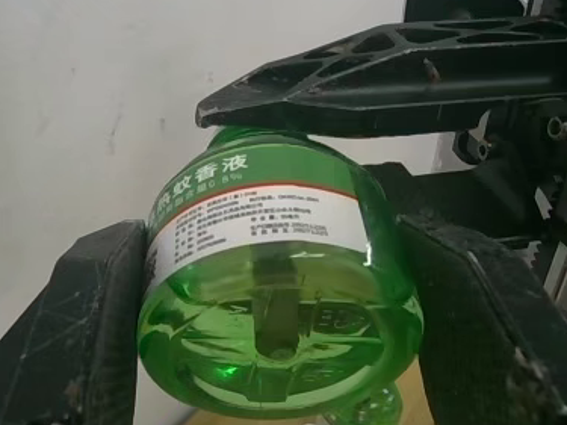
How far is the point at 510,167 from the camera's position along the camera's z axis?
142 millimetres

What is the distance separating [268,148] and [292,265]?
0.024 m

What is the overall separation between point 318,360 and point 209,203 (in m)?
0.028

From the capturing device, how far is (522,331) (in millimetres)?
65

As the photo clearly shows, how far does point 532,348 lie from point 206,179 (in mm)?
50

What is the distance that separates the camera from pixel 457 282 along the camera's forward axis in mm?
76

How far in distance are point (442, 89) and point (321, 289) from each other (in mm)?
48

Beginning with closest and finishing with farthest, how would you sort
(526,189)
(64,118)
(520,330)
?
(520,330) → (526,189) → (64,118)

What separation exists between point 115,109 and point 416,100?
0.691ft

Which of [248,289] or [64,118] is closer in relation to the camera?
[248,289]

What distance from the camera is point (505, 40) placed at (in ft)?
0.373

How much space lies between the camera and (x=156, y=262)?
0.276 ft

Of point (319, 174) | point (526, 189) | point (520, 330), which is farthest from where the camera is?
point (526, 189)

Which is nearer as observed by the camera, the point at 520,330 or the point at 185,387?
the point at 520,330

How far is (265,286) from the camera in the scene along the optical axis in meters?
0.078

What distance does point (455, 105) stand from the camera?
0.353 feet

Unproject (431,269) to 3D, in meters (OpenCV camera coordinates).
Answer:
(0.020, 0.008, 0.082)

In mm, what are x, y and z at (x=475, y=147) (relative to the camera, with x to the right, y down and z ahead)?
(47, -16, 151)

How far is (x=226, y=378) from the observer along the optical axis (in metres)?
0.090

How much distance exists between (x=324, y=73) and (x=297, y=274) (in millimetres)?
42

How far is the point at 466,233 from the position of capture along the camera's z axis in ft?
0.271

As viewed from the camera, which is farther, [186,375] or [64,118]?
[64,118]

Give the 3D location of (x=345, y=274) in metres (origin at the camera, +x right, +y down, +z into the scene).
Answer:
(0.008, 0.008, 0.079)
